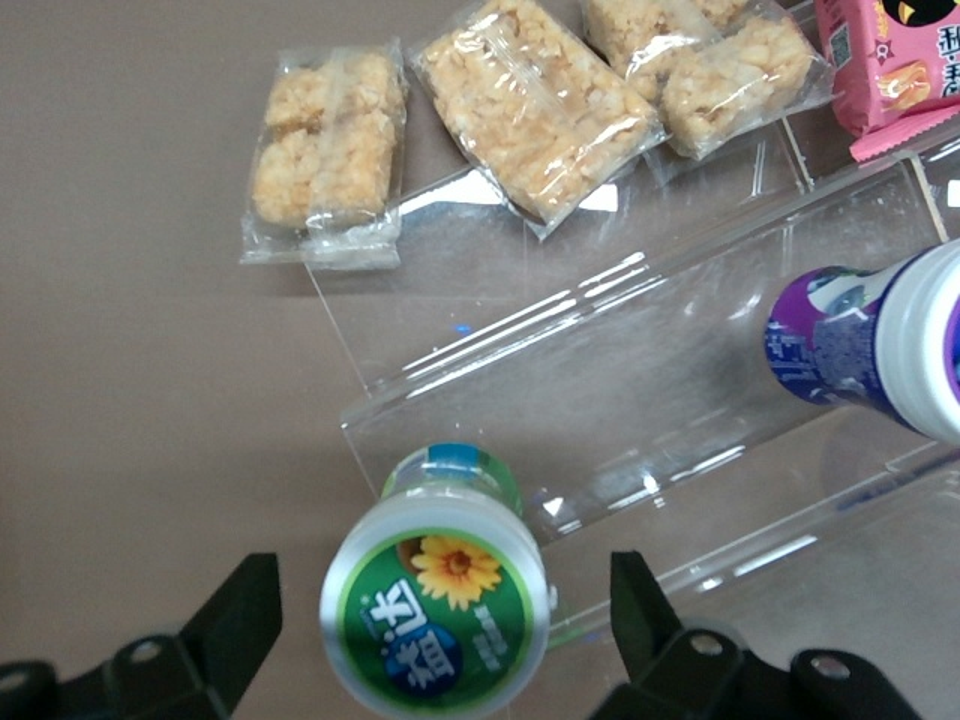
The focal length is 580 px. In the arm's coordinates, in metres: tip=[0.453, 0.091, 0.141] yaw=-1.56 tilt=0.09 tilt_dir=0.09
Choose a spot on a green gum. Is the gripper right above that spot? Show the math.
Green gum: pixel (435, 605)
Spot straight below the gripper: (450, 559)
Gap right in the image ≈ -0.001 m
Gap up in the image ≈ -0.002 m
Image right, in the arm's axes = (cos(yaw), sin(yaw)) = (cos(-1.56), sin(-1.56)) = (0.011, -1.000)
Image up, in the arm's axes = (-sin(yaw), cos(yaw)) = (1.000, 0.011)
Move = gap right × image right + gap up × image up = -0.001 × (0.011, -1.000) + (-0.002) × (1.000, 0.011) = (-0.002, 0.001) m
Goal = tip + move = (0.453, 0.091) + (-0.002, 0.001) = (0.451, 0.092) m
Distance to move = √((-0.002)² + 0.001²) = 0.002 m
Lined up (within 0.02 m)? 0.002 < 0.02, so yes
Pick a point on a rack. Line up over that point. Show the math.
Rack: pixel (630, 390)
Spot straight below the gripper: (450, 559)
Gap right in the image ≈ 0.083 m
Gap up in the image ≈ 0.031 m
Image right, in the arm's axes = (cos(yaw), sin(yaw)) = (cos(-1.56), sin(-1.56)) = (0.011, -1.000)
Image up, in the arm's axes = (-sin(yaw), cos(yaw)) = (1.000, 0.011)
Move = gap right × image right + gap up × image up = 0.083 × (0.011, -1.000) + 0.031 × (1.000, 0.011) = (0.032, -0.083) m
Goal = tip + move = (0.453, 0.091) + (0.032, -0.083) = (0.485, 0.008) m
Distance to move = √(0.032² + (-0.083)²) = 0.089 m
Lined up already (within 0.02 m)? 0.089 ≥ 0.02, so no
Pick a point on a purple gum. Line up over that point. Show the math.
Purple gum: pixel (879, 341)
Spot straight below the gripper: (450, 559)
Gap right in the image ≈ 0.112 m
Gap up in the image ≈ 0.057 m
Image right, in the arm's axes = (cos(yaw), sin(yaw)) = (cos(-1.56), sin(-1.56)) = (0.011, -1.000)
Image up, in the arm's axes = (-sin(yaw), cos(yaw)) = (1.000, 0.011)
Move = gap right × image right + gap up × image up = 0.112 × (0.011, -1.000) + 0.057 × (1.000, 0.011) = (0.058, -0.111) m
Goal = tip + move = (0.453, 0.091) + (0.058, -0.111) = (0.511, -0.020) m
Distance to move = √(0.058² + (-0.111)²) = 0.125 m
Lined up already (within 0.02 m)? 0.125 ≥ 0.02, so no
